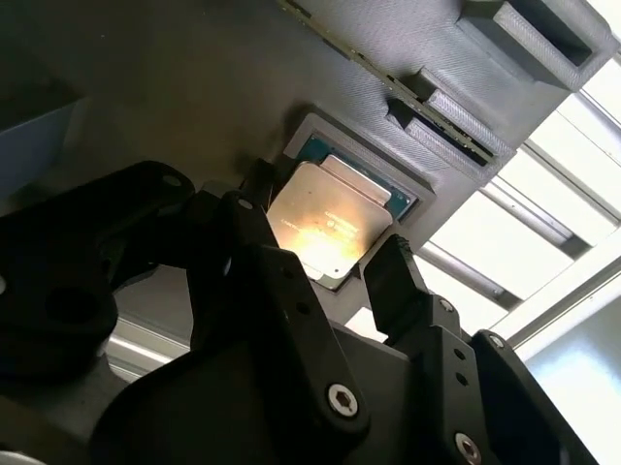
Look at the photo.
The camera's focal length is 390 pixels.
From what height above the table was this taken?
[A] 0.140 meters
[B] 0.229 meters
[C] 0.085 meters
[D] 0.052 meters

[A]

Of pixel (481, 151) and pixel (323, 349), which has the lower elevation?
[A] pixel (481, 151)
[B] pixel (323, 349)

[A]

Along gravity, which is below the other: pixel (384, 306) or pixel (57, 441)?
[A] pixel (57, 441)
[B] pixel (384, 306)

[B]

